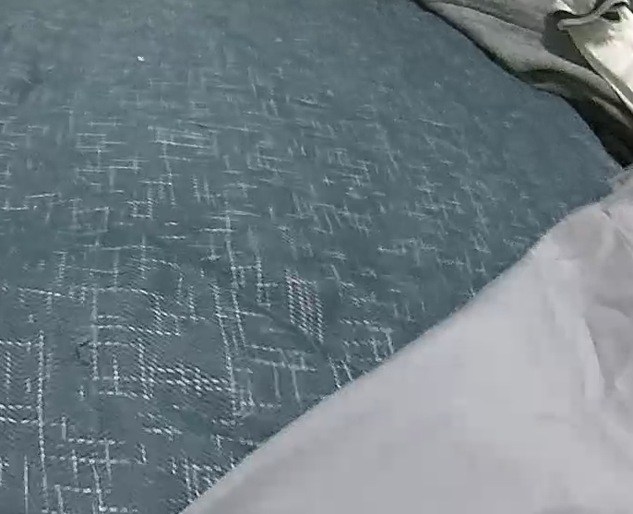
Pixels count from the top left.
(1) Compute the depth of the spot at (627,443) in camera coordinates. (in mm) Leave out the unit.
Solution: 158
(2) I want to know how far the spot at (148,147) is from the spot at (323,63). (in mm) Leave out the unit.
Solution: 141
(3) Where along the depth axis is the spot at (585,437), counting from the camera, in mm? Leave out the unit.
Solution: 154
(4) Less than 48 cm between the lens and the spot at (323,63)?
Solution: yes
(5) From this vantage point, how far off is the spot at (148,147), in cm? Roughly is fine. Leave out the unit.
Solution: 20
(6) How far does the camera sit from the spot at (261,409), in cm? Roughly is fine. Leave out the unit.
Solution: 14
